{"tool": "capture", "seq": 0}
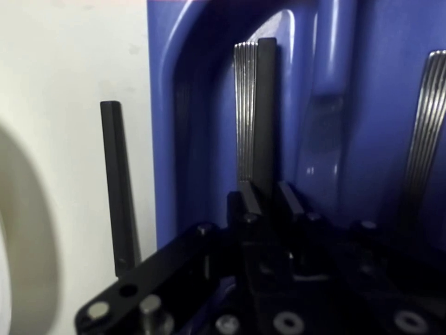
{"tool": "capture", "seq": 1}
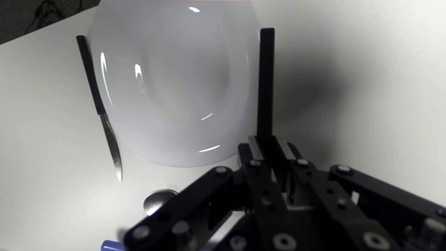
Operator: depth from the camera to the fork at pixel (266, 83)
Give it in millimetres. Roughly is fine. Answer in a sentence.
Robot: The camera is 163 mm from the fork at pixel (266, 83).
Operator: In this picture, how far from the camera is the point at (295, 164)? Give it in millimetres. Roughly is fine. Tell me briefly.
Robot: Roughly 122 mm from the viewpoint.
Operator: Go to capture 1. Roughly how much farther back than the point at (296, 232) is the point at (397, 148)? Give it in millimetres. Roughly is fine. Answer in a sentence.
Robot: That's about 140 mm.
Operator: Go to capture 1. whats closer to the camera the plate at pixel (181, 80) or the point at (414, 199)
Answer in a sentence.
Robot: The point at (414, 199) is closer to the camera.
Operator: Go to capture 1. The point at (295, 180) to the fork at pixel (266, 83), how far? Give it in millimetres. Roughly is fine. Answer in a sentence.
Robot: That's roughly 73 mm.
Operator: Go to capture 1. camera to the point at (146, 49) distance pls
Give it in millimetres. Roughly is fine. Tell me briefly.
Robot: About 296 mm.
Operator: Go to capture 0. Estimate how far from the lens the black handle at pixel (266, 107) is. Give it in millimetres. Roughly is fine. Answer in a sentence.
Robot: The depth is 157 mm.
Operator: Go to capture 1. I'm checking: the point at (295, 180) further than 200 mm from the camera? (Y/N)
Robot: N
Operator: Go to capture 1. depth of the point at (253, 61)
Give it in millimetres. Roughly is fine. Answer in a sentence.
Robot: I'd say 227 mm.
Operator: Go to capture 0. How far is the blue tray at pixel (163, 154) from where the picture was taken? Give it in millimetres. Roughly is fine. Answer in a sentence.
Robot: Its depth is about 141 mm.
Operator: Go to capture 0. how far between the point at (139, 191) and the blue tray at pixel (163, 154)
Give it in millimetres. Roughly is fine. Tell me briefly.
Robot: approx 69 mm
